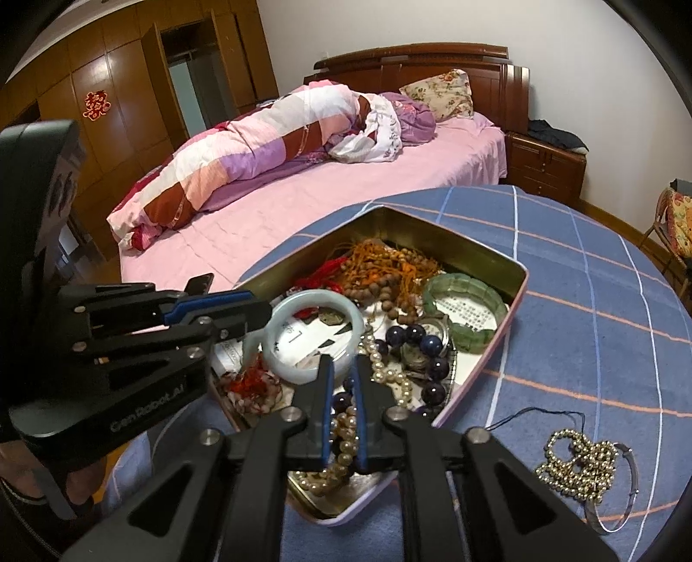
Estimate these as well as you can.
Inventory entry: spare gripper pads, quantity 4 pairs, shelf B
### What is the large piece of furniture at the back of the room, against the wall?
A wooden bed

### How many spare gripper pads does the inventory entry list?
The entry lists 4 pairs of spare gripper pads.

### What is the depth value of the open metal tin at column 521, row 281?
15.4cm

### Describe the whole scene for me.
A gripper is held over an open metal tin full of beads, bangles and other jewellery, which sits on a blue cloth with white and orange lines. A beaded string and a thin bangle lie on the cloth to the right. Behind is a bedroom with a pink-sheeted bed, a bedside cabinet and wooden wardrobes.

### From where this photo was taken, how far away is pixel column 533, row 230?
23.6cm

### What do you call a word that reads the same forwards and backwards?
A palindrome

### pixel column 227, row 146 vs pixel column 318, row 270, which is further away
pixel column 227, row 146

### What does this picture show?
A gripper reaches toward an open tin of jewellery on a blue checked cloth in a bedroom.

